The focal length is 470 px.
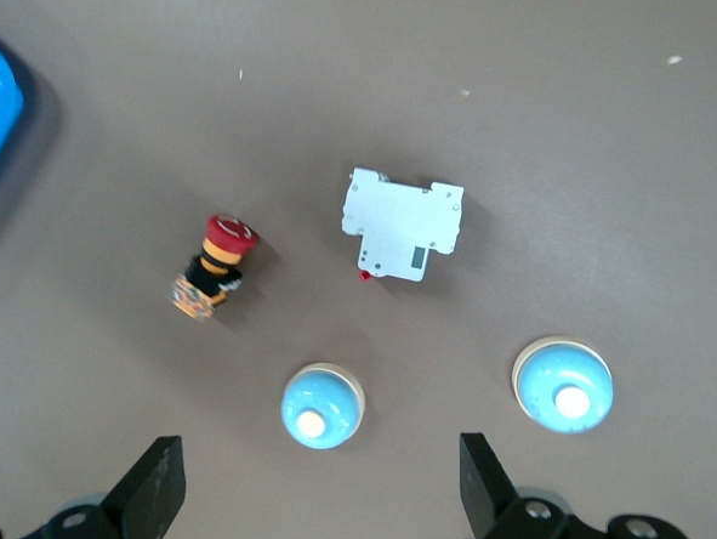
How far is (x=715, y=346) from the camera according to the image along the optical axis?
314mm

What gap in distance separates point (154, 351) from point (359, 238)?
20.7 cm

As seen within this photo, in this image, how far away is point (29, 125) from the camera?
0.40m

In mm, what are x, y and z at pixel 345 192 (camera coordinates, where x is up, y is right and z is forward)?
(57, -10, 351)

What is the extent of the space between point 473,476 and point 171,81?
1.185ft

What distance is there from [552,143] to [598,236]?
70 mm

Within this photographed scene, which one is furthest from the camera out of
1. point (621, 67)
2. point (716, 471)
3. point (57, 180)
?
point (57, 180)

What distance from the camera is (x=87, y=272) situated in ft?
1.33

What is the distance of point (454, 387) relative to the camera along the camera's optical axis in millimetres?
355

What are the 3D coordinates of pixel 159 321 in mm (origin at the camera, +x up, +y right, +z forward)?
(-44, -170, 398)

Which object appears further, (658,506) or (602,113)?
(658,506)

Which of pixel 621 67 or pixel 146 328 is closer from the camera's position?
pixel 621 67

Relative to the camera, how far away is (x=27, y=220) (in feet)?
1.35

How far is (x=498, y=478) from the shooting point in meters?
0.12

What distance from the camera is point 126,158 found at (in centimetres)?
38.3

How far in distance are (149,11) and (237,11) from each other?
0.07 meters

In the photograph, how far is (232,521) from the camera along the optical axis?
1.345ft
